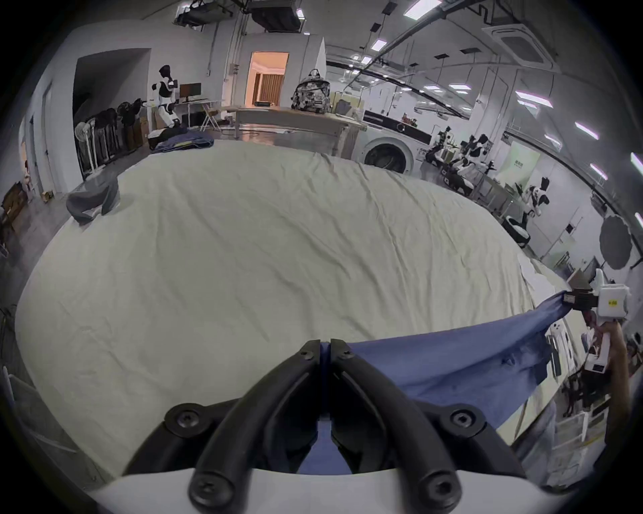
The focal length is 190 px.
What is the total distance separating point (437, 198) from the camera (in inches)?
28.89

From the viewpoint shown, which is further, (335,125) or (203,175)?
(335,125)

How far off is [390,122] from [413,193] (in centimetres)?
83.9

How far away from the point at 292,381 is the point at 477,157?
4901mm

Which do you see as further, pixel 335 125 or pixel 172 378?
pixel 335 125

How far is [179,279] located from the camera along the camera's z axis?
0.772ft

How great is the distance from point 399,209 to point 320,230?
0.31 meters

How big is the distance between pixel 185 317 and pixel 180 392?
0.323ft

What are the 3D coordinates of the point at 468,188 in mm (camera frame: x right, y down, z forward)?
(3284, -1545, 3265)

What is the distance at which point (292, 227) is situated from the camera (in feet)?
1.24

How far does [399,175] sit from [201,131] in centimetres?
103.5

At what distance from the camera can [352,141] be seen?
1235 mm

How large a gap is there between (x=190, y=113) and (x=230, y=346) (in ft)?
18.41

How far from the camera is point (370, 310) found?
0.28m

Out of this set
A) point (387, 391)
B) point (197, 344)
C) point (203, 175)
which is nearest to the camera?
point (387, 391)

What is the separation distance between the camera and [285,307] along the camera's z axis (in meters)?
0.26

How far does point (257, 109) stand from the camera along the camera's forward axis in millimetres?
867

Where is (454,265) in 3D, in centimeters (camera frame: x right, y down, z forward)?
(34.5, 2.0, 41.8)

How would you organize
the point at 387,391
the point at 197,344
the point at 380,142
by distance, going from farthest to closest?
the point at 380,142 → the point at 197,344 → the point at 387,391

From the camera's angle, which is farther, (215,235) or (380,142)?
(380,142)

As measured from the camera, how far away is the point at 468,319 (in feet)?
1.01

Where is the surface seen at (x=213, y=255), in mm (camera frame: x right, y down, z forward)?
(-179, -4, 283)

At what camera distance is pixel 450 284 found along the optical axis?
36.8 cm
